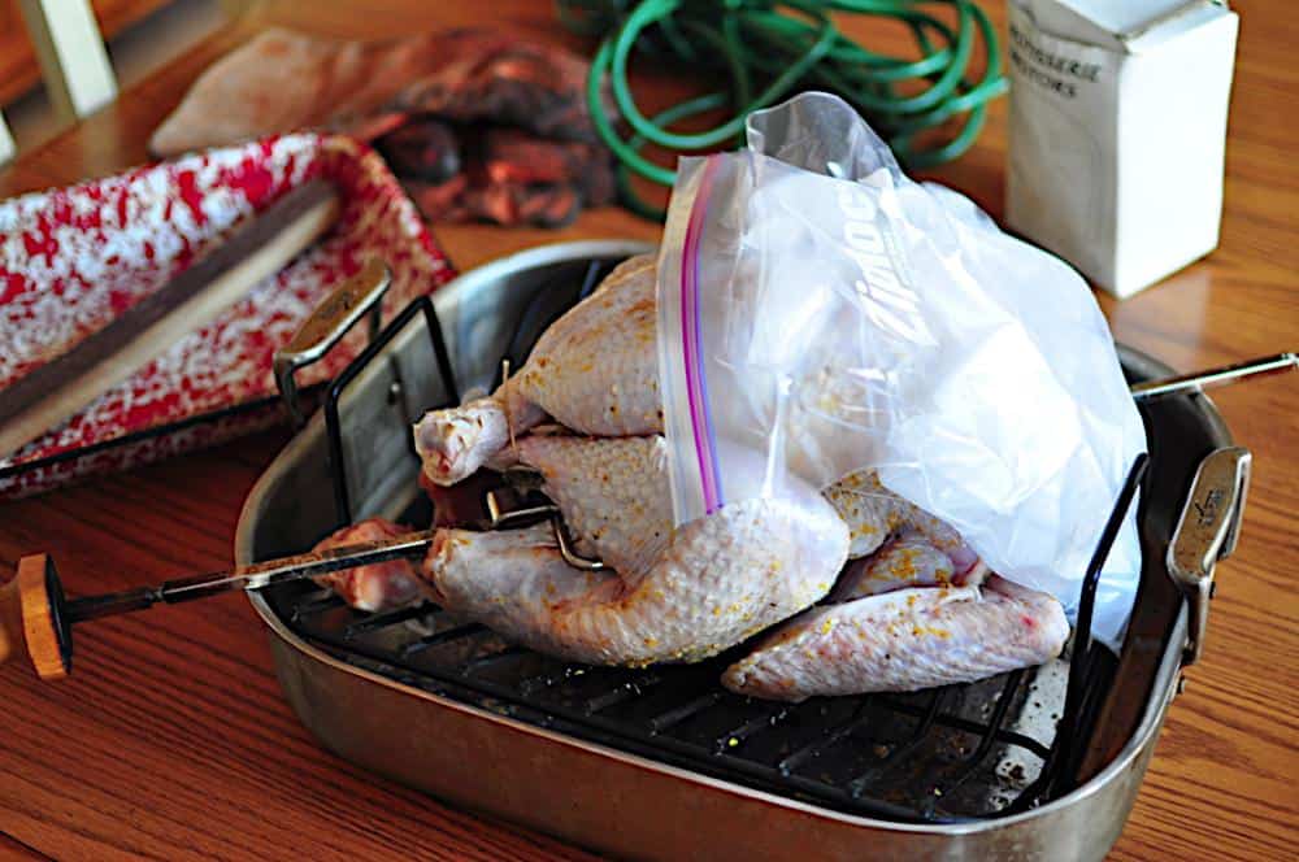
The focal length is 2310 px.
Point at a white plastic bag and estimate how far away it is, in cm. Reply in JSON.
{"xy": [887, 355], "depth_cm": 91.0}
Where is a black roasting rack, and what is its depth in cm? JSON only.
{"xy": [718, 723], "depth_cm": 97.9}
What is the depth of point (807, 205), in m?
0.948
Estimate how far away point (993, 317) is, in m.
0.927
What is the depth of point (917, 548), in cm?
95.8
